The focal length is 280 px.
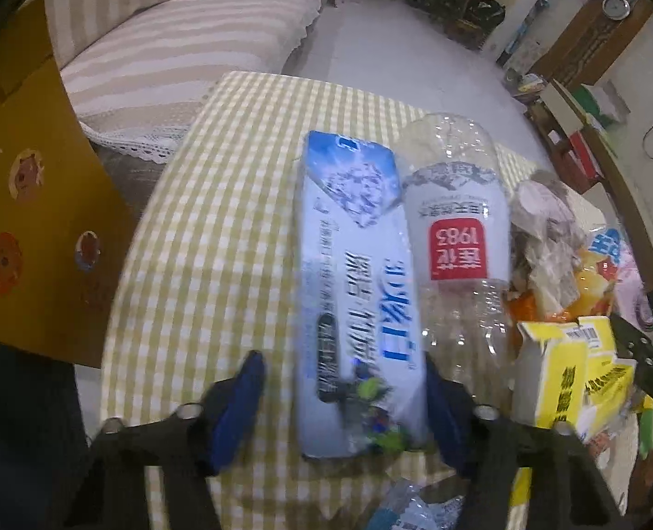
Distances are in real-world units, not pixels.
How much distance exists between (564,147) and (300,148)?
174.5 cm

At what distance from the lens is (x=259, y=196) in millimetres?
144

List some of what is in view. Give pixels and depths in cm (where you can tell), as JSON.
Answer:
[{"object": "blue toothpaste box", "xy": [357, 290], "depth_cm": 10.2}, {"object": "bottle", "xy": [457, 234]}]

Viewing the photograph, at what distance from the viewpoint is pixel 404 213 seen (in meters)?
0.122

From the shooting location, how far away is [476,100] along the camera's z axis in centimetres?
124.2

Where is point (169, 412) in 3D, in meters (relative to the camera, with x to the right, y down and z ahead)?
(-0.067, 0.060, 0.093)

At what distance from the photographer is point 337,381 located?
0.285 feet

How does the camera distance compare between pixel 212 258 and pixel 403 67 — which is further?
pixel 403 67

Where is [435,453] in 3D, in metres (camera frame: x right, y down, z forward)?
(0.052, 0.089, 0.106)

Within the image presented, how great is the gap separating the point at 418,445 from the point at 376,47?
1.801 metres

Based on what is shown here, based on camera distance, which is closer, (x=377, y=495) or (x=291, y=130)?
(x=377, y=495)

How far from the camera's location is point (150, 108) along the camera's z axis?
0.232 metres

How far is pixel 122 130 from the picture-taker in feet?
0.698

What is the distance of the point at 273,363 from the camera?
0.367 feet

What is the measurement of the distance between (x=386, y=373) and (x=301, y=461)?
0.178ft

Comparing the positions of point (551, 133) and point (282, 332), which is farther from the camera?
point (551, 133)

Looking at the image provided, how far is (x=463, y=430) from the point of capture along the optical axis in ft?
0.207

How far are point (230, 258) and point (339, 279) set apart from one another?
5.6 cm
